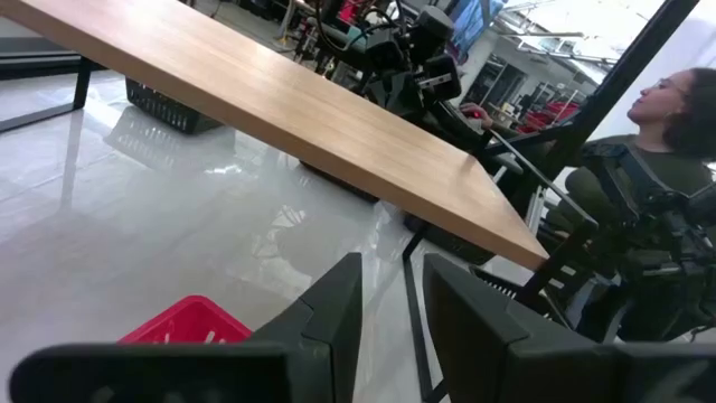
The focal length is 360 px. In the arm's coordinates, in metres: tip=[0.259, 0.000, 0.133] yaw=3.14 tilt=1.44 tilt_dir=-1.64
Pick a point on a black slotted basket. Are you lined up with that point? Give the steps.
Black slotted basket: at (162, 112)
Going straight down, the gripper lands at: (373, 298)
Error right in the picture ≈ -0.211 m
Error up in the picture ≈ 0.362 m
Picture right, in the arm's axes = (cos(yaw), sin(yaw)) = (cos(3.14), sin(3.14)) = (-1.000, 0.002)
Picture up, in the arm's axes = (-sin(yaw), cos(yaw)) = (-0.002, -1.000)
Move = error right · picture right + error up · picture up = -0.211 · (-1.000, 0.002) + 0.362 · (-0.002, -1.000) = (0.210, -0.362) m
New position = tip + move = (0.259, 0.000) + (0.210, -0.362) = (0.469, -0.362) m
Length of the move = √(0.210² + (-0.362)²) = 0.419 m
Lined up (within 0.02 m)? 0.419 ≥ 0.02, so no
